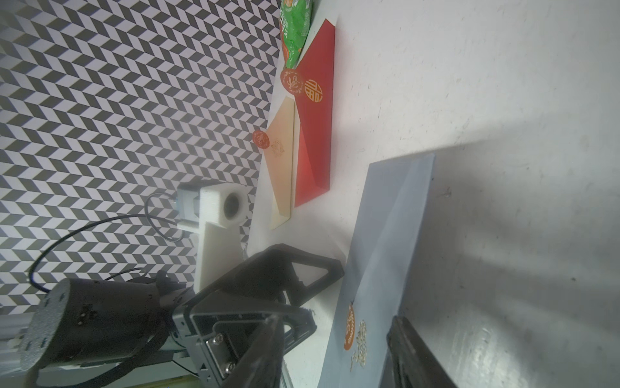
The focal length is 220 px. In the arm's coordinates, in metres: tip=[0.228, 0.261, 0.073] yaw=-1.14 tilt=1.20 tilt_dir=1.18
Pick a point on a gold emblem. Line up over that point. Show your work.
Gold emblem: pixel (313, 89)
Spot straight below the gripper: (422, 314)
Error right in the image ~ -0.090 m
Error up in the image ~ 0.205 m
Image right, in the arm's axes = (cos(yaw), sin(yaw)) = (cos(-1.14), sin(-1.14)) = (0.418, -0.909)
Image up, in the arm's axes = (-sin(yaw), cos(yaw)) = (0.909, 0.418)
Move = error right * image right + error up * image up = -0.090 * (0.418, -0.909) + 0.205 * (0.909, 0.418) = (0.149, 0.167) m
New position = tip + move = (0.228, 0.261) + (0.149, 0.167) = (0.377, 0.428) m
Distance to move = sqrt(0.149**2 + 0.167**2) = 0.224 m
Lined up to begin with (within 0.02 m)? 0.224 >= 0.02, so no
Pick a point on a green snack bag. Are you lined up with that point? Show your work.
Green snack bag: pixel (294, 19)
Spot straight below the gripper: (422, 314)
Error right in the image ~ -0.172 m
Error up in the image ~ 0.407 m
Image right, in the arm's axes = (cos(yaw), sin(yaw)) = (cos(-1.14), sin(-1.14)) = (0.418, -0.909)
Image up, in the arm's axes = (-sin(yaw), cos(yaw)) = (0.909, 0.418)
Move = error right * image right + error up * image up = -0.172 * (0.418, -0.909) + 0.407 * (0.909, 0.418) = (0.298, 0.326) m
New position = tip + move = (0.228, 0.261) + (0.298, 0.326) = (0.526, 0.587) m
Distance to move = sqrt(0.298**2 + 0.326**2) = 0.442 m
Lined up (within 0.02 m)? 0.442 >= 0.02, so no
